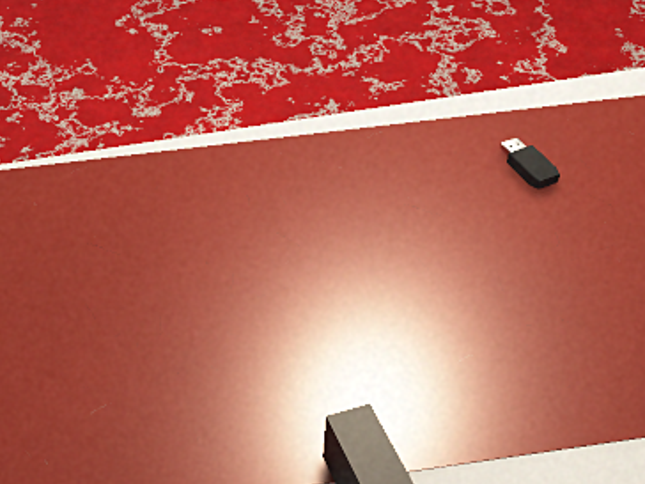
(1) Tell me the distance from the camera to the spot at x=580, y=252. (Unit: cm) Round it.
Solution: 61 cm.
(2) Measure how far the block seen at x=369, y=476 and the plug seen at x=530, y=163 are from each other. (Unit: cm) Round it.
Solution: 27 cm.
(3) distance camera the block seen at x=369, y=476
(Unit: cm) Round it.
Solution: 45 cm.
(4) Need to know how much deeper the spot at x=429, y=105 is than the spot at x=504, y=273. (Unit: cm) Round it.
Solution: 11 cm.
(5) How far is the spot at x=504, y=273 away from the spot at x=580, y=252 in cm? Round it.
Solution: 5 cm.
(6) Estimate the real-world distance between the spot at x=429, y=105 and the spot at x=385, y=444. (Unit: cm) Round it.
Solution: 31 cm.
